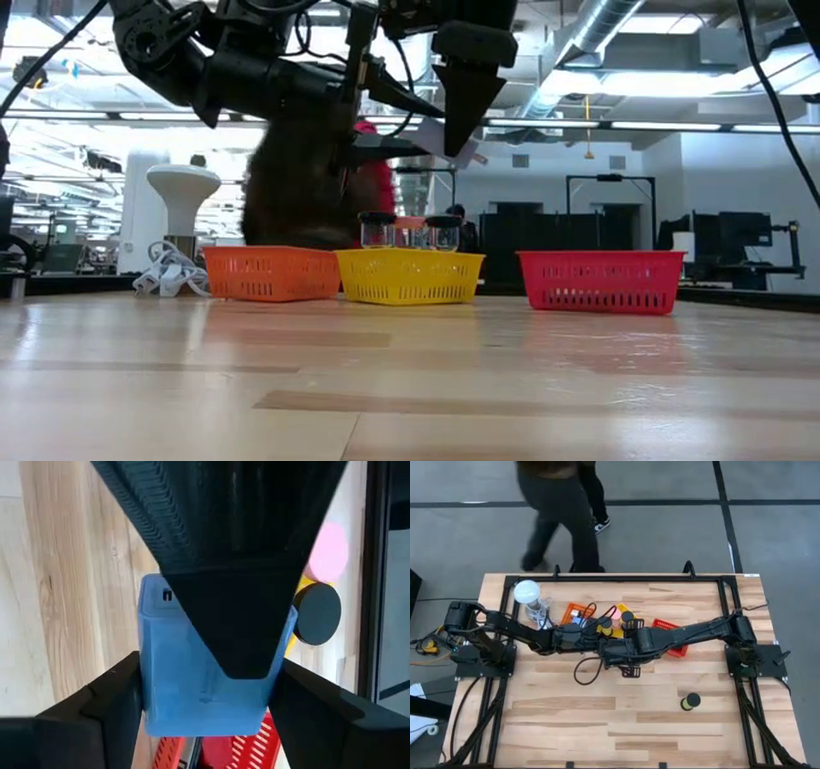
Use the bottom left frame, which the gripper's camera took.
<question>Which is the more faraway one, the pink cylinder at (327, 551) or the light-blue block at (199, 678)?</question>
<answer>pink cylinder</answer>
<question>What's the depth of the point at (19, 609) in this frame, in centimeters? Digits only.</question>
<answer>19.5</answer>
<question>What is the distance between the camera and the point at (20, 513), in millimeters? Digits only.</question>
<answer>189</answer>
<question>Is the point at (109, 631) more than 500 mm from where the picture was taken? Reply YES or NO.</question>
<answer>NO.</answer>
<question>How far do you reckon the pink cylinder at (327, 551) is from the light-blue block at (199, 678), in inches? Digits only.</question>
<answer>6.5</answer>
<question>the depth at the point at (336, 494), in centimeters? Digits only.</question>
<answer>35.7</answer>
